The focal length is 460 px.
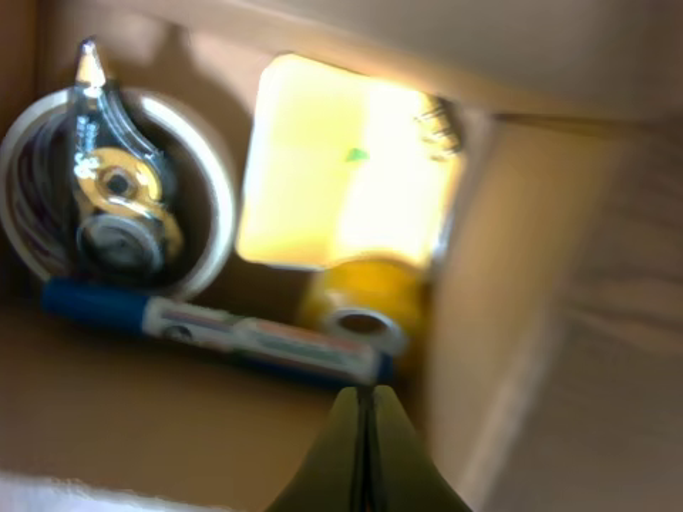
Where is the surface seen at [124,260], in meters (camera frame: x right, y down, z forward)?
(-0.091, 0.002, 0.198)

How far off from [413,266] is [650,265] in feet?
0.38

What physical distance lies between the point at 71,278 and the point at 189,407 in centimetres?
7.6

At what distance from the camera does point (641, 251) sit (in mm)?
210

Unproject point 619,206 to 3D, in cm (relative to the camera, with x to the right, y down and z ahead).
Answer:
(12.8, -2.3, 20.4)

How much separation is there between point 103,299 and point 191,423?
0.06 m

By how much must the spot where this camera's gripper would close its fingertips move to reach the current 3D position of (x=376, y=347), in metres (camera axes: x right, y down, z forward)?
(0.011, 0.006, 0.109)

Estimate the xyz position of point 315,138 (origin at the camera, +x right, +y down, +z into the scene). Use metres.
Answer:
(-0.011, -0.049, 0.195)

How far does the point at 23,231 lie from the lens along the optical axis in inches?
7.74

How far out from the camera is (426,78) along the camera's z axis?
7.28 inches

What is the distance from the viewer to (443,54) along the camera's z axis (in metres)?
0.18

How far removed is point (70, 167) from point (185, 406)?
104 mm

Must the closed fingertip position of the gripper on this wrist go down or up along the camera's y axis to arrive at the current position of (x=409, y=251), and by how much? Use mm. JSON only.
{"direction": "up", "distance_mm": 37}

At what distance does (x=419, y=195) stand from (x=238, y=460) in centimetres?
12.9

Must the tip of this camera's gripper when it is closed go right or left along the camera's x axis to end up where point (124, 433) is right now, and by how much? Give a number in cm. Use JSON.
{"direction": "left", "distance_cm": 8.4}

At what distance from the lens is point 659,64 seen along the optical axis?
0.602ft

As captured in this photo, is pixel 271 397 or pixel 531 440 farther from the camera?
pixel 531 440

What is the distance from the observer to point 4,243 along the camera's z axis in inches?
8.20

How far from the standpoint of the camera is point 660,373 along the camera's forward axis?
0.23 meters

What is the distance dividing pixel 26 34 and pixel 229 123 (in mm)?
81

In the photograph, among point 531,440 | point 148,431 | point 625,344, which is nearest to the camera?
point 148,431

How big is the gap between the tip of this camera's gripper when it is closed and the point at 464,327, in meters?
0.10

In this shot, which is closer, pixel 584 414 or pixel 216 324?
pixel 216 324

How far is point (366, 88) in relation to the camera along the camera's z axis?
0.619 ft

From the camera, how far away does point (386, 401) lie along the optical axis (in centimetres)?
8.4

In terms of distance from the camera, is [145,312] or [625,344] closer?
[145,312]

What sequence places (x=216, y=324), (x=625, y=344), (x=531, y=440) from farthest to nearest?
1. (x=531, y=440)
2. (x=625, y=344)
3. (x=216, y=324)
